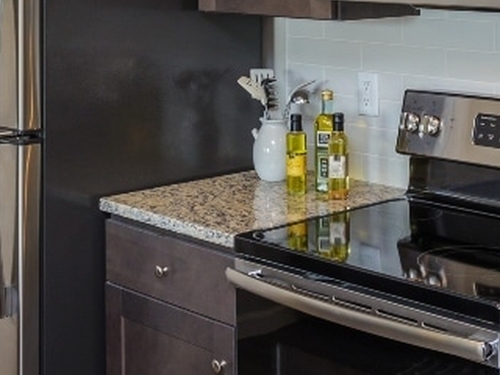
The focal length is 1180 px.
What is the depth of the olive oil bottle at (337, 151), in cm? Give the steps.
Edge pixels: (339, 112), (338, 199)
Physical span ≈ 21.3 cm
Span in pixels = √((339 − 338)² + (199 − 112)²) = 87 px
Depth = focal length × physical span ÷ span in pixels = 1180 × 21.3 ÷ 87 = 288.9 cm
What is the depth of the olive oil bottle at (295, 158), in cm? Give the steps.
Edge pixels: (296, 112), (296, 194)
Physical span ≈ 20.8 cm
Span in pixels = 194 − 112 = 82 px
Depth = focal length × physical span ÷ span in pixels = 1180 × 20.8 ÷ 82 = 299.3 cm
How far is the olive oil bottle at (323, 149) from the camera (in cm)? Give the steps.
Edge pixels: (324, 88), (319, 194)
Physical span ≈ 26.6 cm
Span in pixels = √((324 − 319)² + (194 − 88)²) = 106 px
Depth = focal length × physical span ÷ span in pixels = 1180 × 26.6 ÷ 106 = 296.1 cm
